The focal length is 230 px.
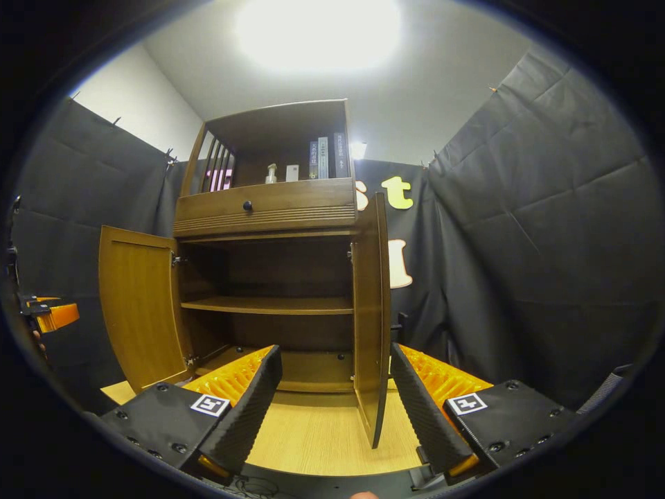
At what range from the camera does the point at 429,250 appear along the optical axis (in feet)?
4.386

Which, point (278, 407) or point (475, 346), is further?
point (475, 346)

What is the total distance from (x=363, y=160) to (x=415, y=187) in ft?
1.432

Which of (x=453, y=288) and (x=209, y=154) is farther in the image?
(x=453, y=288)

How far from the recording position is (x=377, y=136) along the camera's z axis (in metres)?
1.640

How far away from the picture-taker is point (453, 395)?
73mm

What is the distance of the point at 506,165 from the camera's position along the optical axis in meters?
0.611

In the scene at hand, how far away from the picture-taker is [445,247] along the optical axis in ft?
3.854

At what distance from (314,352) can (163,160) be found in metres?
1.791

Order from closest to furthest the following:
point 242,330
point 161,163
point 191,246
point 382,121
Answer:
point 191,246
point 242,330
point 161,163
point 382,121

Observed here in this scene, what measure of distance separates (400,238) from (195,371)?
4.362 ft

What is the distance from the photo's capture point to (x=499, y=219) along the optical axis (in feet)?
2.330

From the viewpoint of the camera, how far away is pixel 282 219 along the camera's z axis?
1.847 ft

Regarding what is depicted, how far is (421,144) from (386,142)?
31.0 centimetres

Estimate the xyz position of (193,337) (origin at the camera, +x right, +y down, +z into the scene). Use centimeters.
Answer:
(-49.3, 34.9, 61.5)

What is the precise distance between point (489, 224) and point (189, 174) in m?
1.213

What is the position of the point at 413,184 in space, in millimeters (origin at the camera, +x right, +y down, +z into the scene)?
(579, -538, 1463)

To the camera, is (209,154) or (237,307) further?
(209,154)

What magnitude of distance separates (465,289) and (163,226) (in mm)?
1914

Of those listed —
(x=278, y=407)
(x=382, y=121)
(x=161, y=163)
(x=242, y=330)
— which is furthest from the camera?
(x=382, y=121)

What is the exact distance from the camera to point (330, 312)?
520mm

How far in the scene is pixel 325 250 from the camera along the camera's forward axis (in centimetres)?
95.8

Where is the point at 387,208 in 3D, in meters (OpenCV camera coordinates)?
(0.360, -0.308, 1.401)
